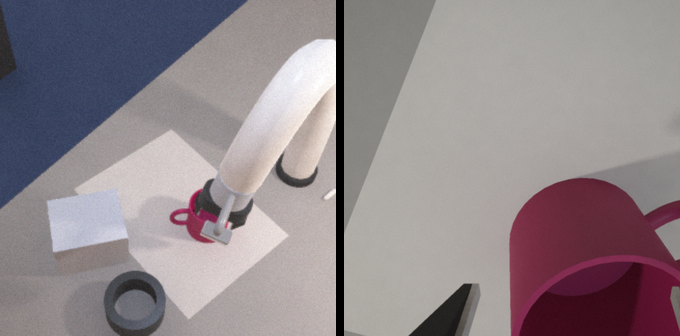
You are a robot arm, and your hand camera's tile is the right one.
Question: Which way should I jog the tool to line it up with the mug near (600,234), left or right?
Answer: right

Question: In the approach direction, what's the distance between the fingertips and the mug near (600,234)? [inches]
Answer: 1.5 inches

